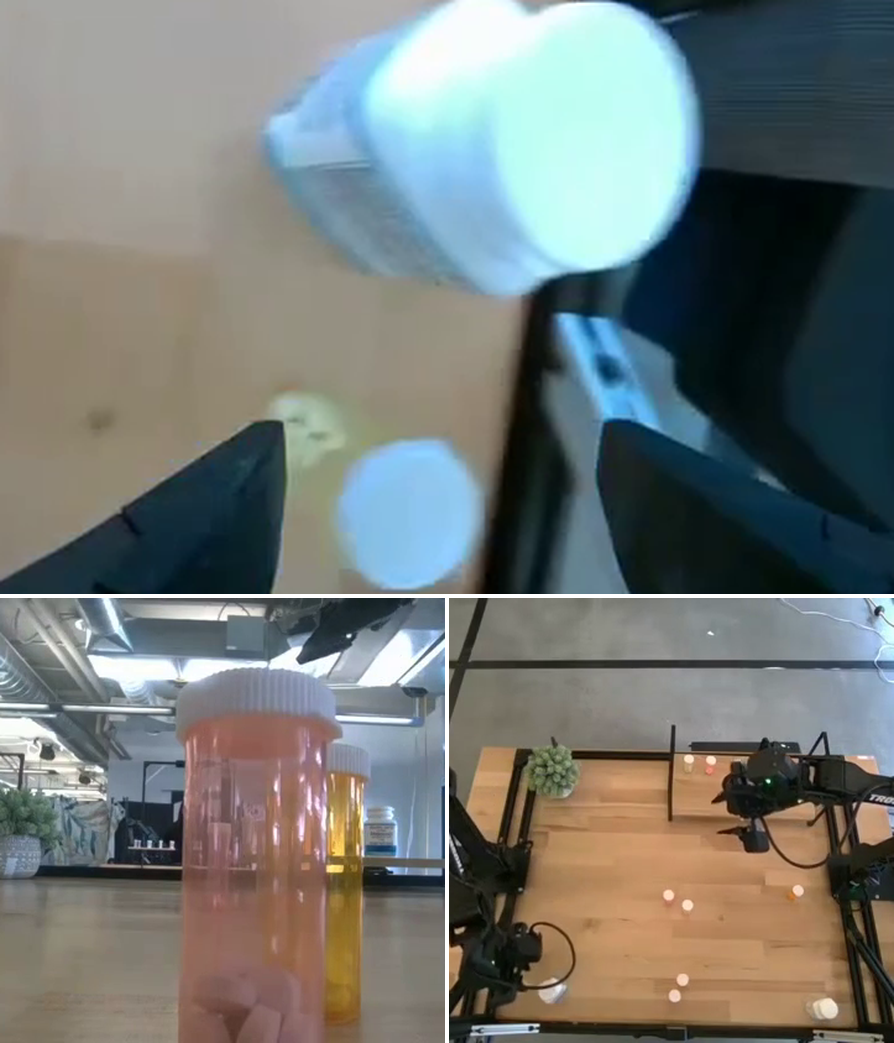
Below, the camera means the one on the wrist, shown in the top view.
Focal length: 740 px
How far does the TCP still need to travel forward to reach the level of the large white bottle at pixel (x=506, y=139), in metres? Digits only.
0.010
